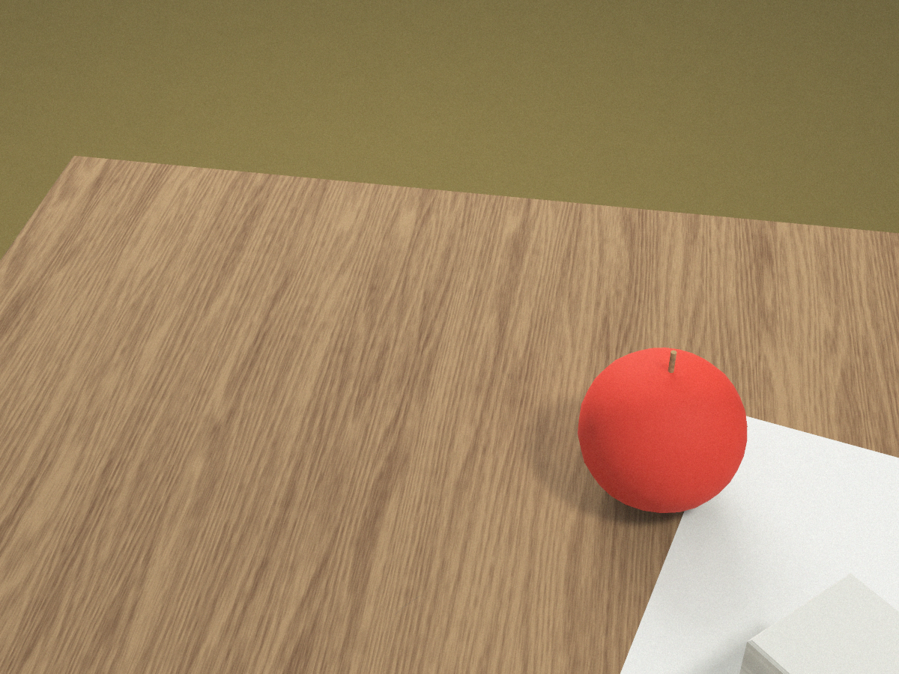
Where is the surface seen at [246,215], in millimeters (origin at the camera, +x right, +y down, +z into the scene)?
(-115, -69, 773)

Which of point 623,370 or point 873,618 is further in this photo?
point 623,370

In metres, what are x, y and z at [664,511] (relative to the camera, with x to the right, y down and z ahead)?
(0.091, 0.073, 0.575)

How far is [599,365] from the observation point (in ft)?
2.211

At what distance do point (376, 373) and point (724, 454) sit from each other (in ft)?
0.607

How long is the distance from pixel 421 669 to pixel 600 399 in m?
0.134

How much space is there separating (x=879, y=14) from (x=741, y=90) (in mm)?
420

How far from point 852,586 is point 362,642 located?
0.188m

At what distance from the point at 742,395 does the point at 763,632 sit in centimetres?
19.9

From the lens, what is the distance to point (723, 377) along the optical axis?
1.890 feet

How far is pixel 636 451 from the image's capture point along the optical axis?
0.556 meters

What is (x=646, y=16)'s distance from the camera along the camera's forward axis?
2.444 metres

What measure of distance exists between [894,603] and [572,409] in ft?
0.559

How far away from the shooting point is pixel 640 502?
570mm

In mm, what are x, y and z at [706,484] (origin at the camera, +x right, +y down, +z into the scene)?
(106, 61, 563)

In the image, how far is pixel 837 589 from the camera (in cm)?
49.2

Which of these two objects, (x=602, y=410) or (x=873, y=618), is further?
(x=602, y=410)

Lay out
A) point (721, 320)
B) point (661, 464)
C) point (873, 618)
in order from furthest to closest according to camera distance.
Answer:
point (721, 320)
point (661, 464)
point (873, 618)

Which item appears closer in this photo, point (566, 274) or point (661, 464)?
point (661, 464)

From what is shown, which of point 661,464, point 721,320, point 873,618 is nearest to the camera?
point 873,618

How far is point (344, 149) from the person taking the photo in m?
2.072

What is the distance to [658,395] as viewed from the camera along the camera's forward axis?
1.831 ft

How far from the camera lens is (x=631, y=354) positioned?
1.919ft
